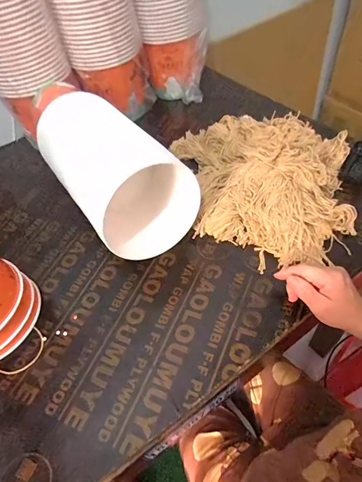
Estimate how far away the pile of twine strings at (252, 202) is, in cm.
55.1
